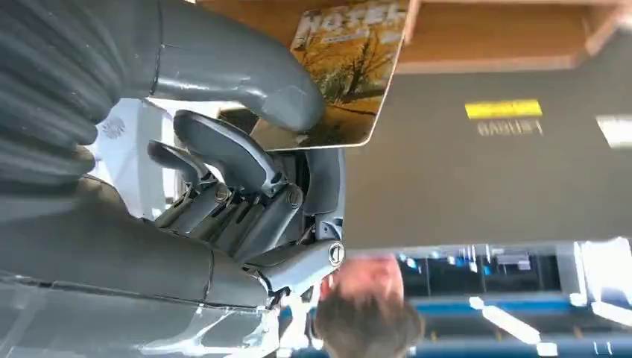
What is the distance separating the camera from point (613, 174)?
0.289m

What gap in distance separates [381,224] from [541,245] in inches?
5.26

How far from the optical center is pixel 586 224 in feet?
0.893

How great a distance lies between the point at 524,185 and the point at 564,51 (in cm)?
15.4

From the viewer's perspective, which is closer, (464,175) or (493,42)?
(493,42)

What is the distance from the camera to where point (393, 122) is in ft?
1.102

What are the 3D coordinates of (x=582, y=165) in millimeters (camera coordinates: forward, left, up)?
(295, -246, 14)

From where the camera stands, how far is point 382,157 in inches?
12.56

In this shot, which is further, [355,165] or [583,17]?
[355,165]

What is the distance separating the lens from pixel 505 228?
0.910 feet

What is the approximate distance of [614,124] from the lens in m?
0.309

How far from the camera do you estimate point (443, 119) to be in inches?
13.05

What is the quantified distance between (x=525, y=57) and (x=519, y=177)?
0.159 metres

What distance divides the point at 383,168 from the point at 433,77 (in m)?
0.129

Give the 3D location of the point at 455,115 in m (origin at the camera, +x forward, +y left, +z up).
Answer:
(0.332, -0.144, 0.068)

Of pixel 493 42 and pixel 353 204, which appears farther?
pixel 353 204

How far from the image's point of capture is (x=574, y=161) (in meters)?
0.298

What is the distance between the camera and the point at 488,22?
179 millimetres

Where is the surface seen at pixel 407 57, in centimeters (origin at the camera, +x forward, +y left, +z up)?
(17.7, -5.0, 6.8)

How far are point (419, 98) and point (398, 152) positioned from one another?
0.071 metres

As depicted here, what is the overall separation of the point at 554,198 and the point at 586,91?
13.4 cm
